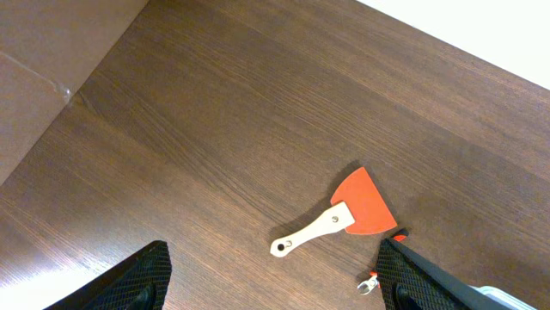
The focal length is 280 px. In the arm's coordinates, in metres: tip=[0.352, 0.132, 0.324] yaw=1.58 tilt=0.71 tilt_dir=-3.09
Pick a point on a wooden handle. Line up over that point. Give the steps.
Wooden handle: pixel (335, 220)
Where the gripper would land: (282, 233)
Offset right in the picture ≈ 0.079 m
Offset up in the picture ≈ 0.021 m
Picture right, in the arm's axes = (cos(yaw), sin(yaw)) = (cos(1.58), sin(1.58)) = (-0.009, 1.000)
Picture up, in the arm's axes = (-sin(yaw), cos(yaw)) = (-1.000, -0.009)
Move = offset right × picture right + offset up × picture up = 0.079 × (-0.009, 1.000) + 0.021 × (-1.000, -0.009) = (-0.022, 0.079) m
New position = tip + move = (0.352, 0.132) + (-0.022, 0.079) = (0.330, 0.211) m
Distance to move = √((-0.022)² + 0.079²) = 0.082 m
Already lined up (within 0.02 m)? 0.082 ≥ 0.02, so no
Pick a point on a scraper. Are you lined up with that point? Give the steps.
Scraper: pixel (359, 213)
Where the gripper would land: (282, 233)
Offset right in the picture ≈ 0.115 m
Offset up in the picture ≈ 0.030 m
Picture right, in the arm's axes = (cos(yaw), sin(yaw)) = (cos(1.58), sin(1.58)) = (-0.009, 1.000)
Picture up, in the arm's axes = (-sin(yaw), cos(yaw)) = (-1.000, -0.009)
Move = offset right × picture right + offset up × picture up = 0.115 × (-0.009, 1.000) + 0.030 × (-1.000, -0.009) = (-0.031, 0.115) m
New position = tip + move = (0.352, 0.132) + (-0.031, 0.115) = (0.321, 0.247) m
Distance to move = √((-0.031)² + 0.115²) = 0.119 m
Lined up (within 0.02 m)? 0.119 ≥ 0.02, so no
